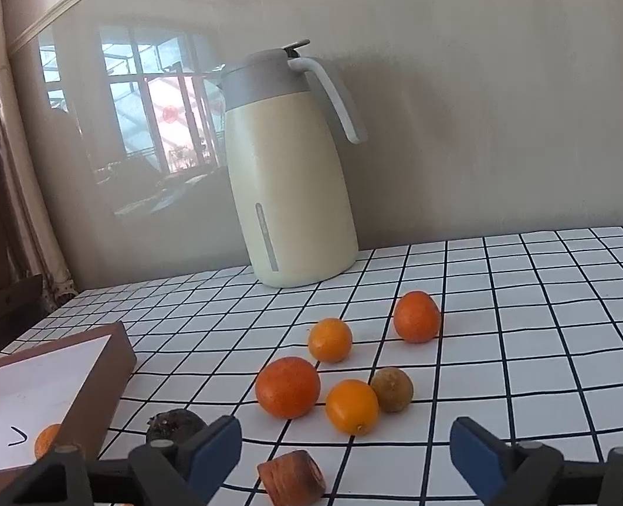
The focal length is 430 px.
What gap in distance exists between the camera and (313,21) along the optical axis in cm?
52.1

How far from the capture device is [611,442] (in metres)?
0.17

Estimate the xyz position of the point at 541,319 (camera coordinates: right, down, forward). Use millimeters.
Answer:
(178, 48, 305)

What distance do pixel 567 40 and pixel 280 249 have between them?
43.5 centimetres

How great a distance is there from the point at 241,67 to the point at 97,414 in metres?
0.36

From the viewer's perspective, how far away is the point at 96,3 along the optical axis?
60.0 cm

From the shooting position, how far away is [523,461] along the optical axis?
7.9cm

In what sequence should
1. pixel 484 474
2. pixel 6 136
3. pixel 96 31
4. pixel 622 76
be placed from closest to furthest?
pixel 484 474 < pixel 622 76 < pixel 96 31 < pixel 6 136

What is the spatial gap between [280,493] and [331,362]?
0.459 feet

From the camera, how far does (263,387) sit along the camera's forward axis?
264mm

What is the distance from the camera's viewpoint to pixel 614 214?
0.47m

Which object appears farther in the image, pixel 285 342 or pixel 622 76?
pixel 622 76

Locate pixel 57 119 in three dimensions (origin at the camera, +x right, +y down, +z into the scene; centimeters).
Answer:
(-47.6, -26.7, 69.8)

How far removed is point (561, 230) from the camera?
1.638 ft

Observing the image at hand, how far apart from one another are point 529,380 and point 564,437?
0.06m

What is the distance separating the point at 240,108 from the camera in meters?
0.46

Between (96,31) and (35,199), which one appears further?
(35,199)

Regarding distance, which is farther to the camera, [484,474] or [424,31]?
[424,31]

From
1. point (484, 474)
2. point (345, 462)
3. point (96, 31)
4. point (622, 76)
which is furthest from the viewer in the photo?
point (96, 31)

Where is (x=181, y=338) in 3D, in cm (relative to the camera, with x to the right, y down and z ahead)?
(-13.7, 8.5, 43.8)

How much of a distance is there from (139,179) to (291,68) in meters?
0.36

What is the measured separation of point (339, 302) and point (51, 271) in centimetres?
63.8

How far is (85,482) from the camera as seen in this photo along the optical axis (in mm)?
67
